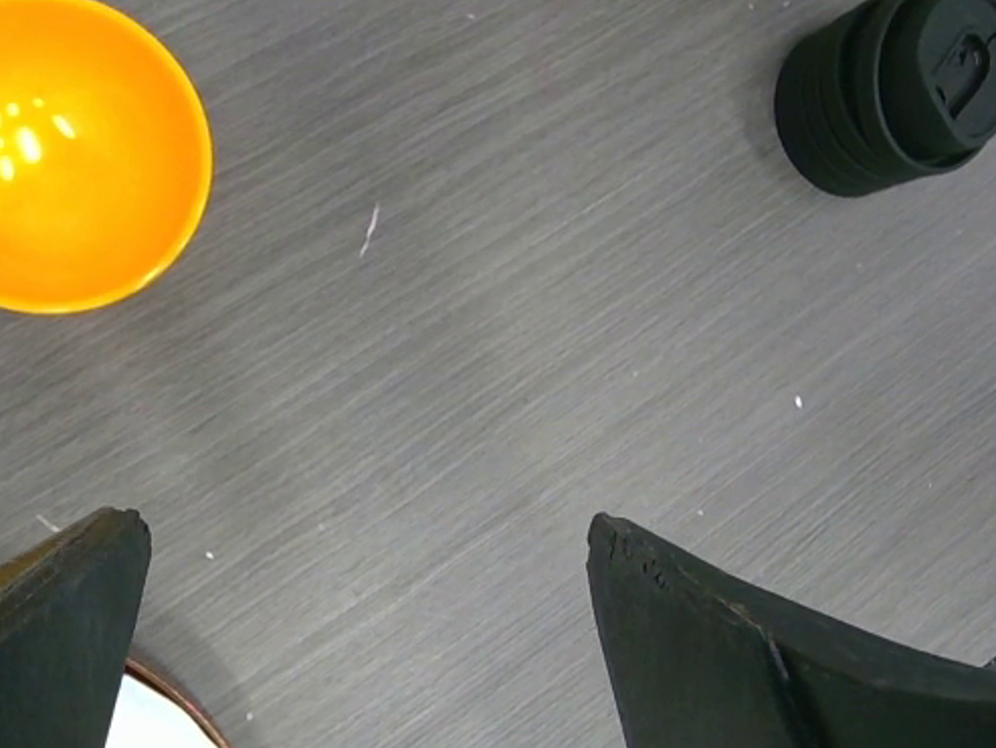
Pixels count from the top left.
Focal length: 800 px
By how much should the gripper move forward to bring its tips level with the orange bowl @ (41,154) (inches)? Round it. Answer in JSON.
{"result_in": 8}
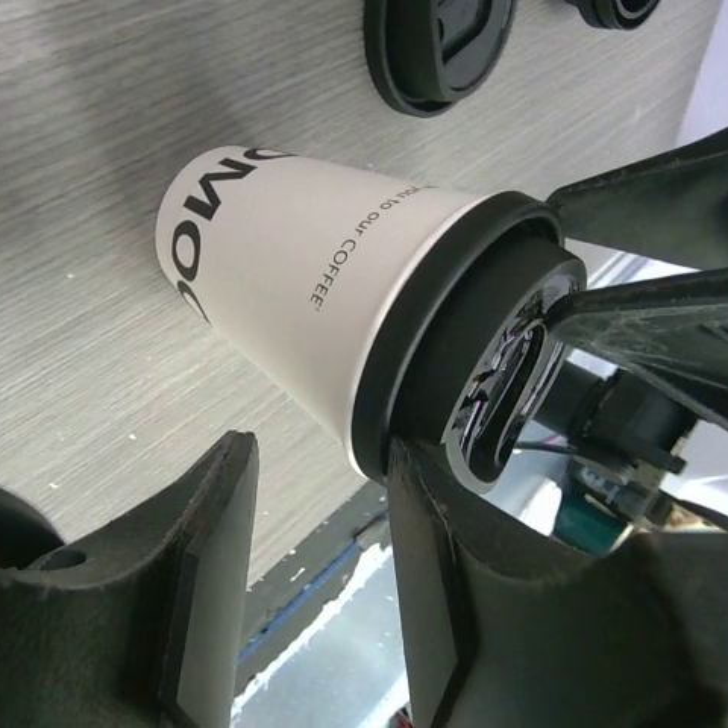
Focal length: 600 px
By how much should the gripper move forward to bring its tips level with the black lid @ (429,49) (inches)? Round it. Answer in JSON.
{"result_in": 6}
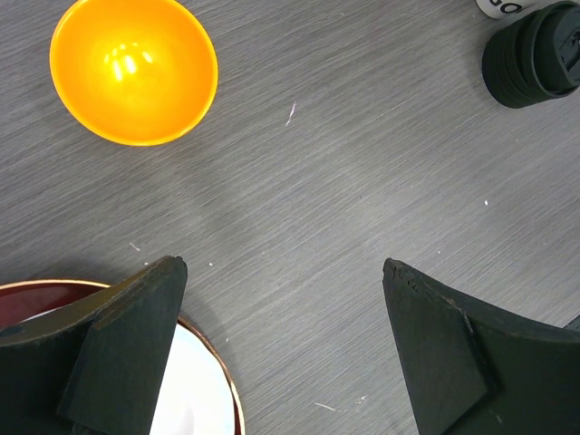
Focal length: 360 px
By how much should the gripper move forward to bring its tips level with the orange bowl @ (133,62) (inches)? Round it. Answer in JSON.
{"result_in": 8}
